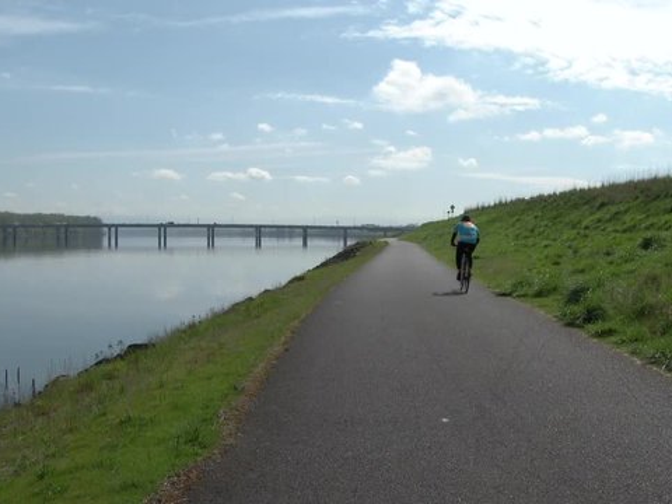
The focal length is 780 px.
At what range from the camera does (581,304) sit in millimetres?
13458

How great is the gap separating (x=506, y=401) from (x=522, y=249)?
23780 millimetres

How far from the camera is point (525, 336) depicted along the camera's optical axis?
462 inches

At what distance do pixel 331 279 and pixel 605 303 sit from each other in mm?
15175

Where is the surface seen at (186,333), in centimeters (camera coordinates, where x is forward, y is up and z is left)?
(2024, -211, 383)

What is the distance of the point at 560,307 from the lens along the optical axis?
14.5 metres

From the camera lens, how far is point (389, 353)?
35.1 feet

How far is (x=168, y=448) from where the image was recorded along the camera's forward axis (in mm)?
6642

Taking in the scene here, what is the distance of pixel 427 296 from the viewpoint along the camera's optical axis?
1855 cm

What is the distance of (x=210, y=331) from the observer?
62.5 ft

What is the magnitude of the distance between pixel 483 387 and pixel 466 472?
2.84 meters

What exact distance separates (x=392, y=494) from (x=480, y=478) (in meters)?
0.68

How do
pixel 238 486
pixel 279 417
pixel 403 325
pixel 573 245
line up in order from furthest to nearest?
1. pixel 573 245
2. pixel 403 325
3. pixel 279 417
4. pixel 238 486

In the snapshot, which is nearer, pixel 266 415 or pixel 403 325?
pixel 266 415

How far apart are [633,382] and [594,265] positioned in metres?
11.8

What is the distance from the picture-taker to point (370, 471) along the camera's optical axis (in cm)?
571

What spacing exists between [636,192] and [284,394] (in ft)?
100

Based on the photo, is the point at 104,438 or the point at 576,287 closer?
the point at 104,438

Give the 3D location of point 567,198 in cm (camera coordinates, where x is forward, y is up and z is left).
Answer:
(4729, 331, -1422)

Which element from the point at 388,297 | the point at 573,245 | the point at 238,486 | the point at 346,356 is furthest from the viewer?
the point at 573,245

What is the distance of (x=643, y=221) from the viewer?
2707cm

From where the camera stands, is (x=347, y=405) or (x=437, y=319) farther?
(x=437, y=319)

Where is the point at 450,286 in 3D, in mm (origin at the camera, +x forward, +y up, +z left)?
(21077, -934, -3103)
